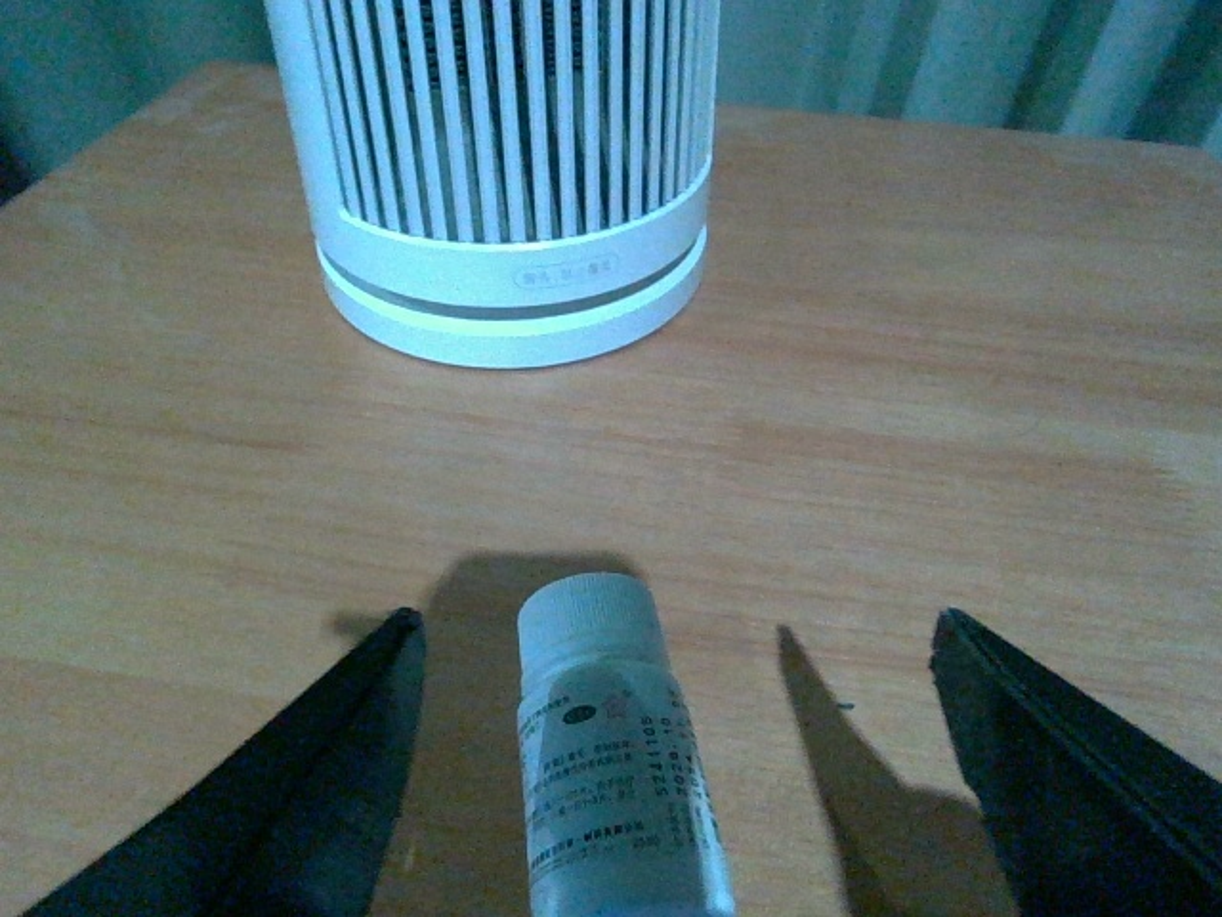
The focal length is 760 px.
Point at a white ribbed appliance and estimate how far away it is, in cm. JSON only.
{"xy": [505, 174], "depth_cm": 19.0}
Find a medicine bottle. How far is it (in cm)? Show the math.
Location: (611, 767)
Edge pixels: (519, 753), (696, 742)
Size in pixels = √((696 − 519)² + (753 − 742)²) = 177 px
Actual size ≈ 2.9 cm
Depth = focal length × actual size / size in pixels = 760 × 2.9 / 177 = 12.5 cm
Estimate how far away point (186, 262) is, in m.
0.260
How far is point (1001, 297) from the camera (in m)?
0.258
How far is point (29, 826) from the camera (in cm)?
13.2
